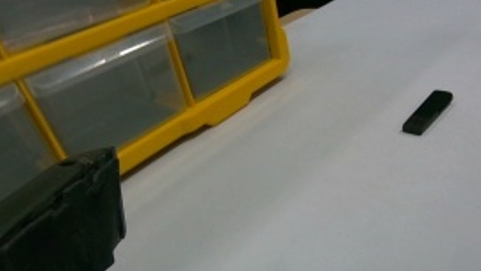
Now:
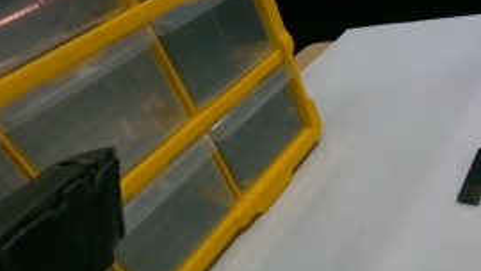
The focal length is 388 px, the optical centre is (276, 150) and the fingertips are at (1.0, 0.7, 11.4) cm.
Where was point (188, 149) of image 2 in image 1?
[143, 31]
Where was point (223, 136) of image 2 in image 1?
[184, 30]
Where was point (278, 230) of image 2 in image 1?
[224, 141]
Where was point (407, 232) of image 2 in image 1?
[347, 151]
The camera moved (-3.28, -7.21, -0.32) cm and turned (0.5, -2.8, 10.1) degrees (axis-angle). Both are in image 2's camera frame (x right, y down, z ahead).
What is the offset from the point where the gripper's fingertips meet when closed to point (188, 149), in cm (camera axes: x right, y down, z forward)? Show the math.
Match in image 1: (143, 31)
Lens distortion: small
Corrected for the turn = (143, 31) rotated by (-0.5, 2.8, -10.1) degrees = (146, 60)
Shift in y = 60 - 149 = -89 px
Pixels from centre = 60 - 150 = -90 px
Depth = (focal length * move down - pixels from centre * move ahead) / shift = (388 * (-7.21) - (-90) * (-0.32)) / (-89) = (-2797.48 - 28.8) / (-89) = -2826.28 / (-89) = 31.8 cm
Right of the camera = (x - centre x) * depth / focal length = (188 - 276) * 31.8 / 388 = -7.2 cm
Down from the camera = (y - centre y) * depth / focal length = (149 - 150) * 31.8 / 388 = -0.1 cm
From the fingertips = (right, down, depth) - fingertips = (-7.2, -0.1, 31.8) - (1.0, 0.7, 11.4) = (-8.2, -0.8, 20.4) cm
Between the fingers? no
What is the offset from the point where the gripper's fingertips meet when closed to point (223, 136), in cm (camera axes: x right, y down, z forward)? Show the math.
Match in image 1: (184, 30)
Lens distortion: small
Corrected for the turn = (184, 30) rotated by (-0.5, 2.8, -10.1) degrees = (185, 51)
Shift in y = 51 - 136 = -85 px
Pixels from centre = 51 - 150 = -99 px
Depth = (focal length * move down - pixels from centre * move ahead) / shift = (388 * (-7.21) - (-99) * (-0.32)) / (-85) = (-2797.48 - 31.68) / (-85) = -2829.16 / (-85) = 33.3 cm
Right of the camera = (x - centre x) * depth / focal length = (223 - 276) * 33.3 / 388 = -4.5 cm
Down from the camera = (y - centre y) * depth / focal length = (136 - 150) * 33.3 / 388 = -1.2 cm
From the fingertips = (right, down, depth) - fingertips = (-4.5, -1.2, 33.3) - (1.0, 0.7, 11.4) = (-5.5, -1.9, 21.9) cm
Between the fingers? no
